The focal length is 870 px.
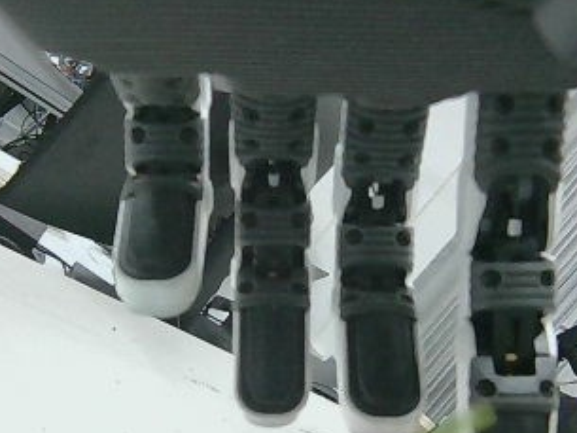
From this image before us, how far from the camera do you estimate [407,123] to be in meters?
0.186

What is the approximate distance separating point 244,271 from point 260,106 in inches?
1.50

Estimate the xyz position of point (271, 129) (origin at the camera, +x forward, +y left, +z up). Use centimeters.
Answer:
(18.7, 0.4, 1.8)

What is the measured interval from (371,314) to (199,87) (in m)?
0.063

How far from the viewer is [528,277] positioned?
7.20 inches

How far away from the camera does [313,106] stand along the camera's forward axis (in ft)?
0.618

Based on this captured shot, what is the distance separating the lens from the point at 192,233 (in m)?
0.190

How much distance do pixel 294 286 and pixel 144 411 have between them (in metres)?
0.529

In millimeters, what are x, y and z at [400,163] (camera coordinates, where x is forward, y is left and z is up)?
(194, -24, 11)

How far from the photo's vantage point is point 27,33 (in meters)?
0.094

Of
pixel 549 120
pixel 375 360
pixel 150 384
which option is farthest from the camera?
pixel 150 384

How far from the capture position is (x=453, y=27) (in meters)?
0.091

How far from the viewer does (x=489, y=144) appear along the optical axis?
178mm

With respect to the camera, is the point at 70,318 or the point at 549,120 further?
the point at 70,318

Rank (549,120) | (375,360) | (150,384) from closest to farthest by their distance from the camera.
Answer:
(549,120) < (375,360) < (150,384)

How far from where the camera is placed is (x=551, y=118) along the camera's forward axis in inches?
6.84

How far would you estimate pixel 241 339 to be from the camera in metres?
0.199

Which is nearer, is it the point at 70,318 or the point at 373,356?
the point at 373,356

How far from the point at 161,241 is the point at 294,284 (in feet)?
0.106

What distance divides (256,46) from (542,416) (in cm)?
10.9

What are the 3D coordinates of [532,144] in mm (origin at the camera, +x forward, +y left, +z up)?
(178, -49, 14)

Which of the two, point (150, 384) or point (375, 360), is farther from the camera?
point (150, 384)

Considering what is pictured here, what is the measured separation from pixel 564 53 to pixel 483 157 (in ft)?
0.311
